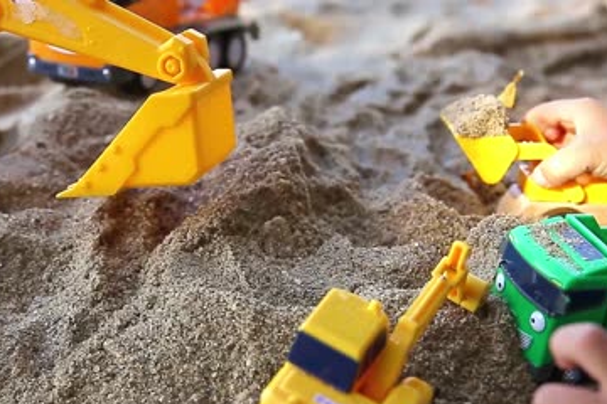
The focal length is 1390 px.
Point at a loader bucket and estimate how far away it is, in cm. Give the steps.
Location: (166, 140)
Edge pixels: (58, 196), (231, 100)
Apparent size = sqrt((231 - 58)**2 + (196 - 100)**2) = 198 px
Physical size ~ 9.0 cm
Distance = focal length * physical size / apparent size = 1390 * 9.0 / 198 = 63.2 cm
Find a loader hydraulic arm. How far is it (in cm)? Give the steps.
Location: (422, 318)
Edge pixels: (365, 394), (469, 248)
Apparent size = sqrt((469 - 365)**2 + (394 - 248)**2) = 179 px
Physical size ~ 7.0 cm
Distance = focal length * physical size / apparent size = 1390 * 7.0 / 179 = 54.4 cm
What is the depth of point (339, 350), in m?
0.503
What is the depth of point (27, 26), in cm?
62.9
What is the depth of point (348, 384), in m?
0.507
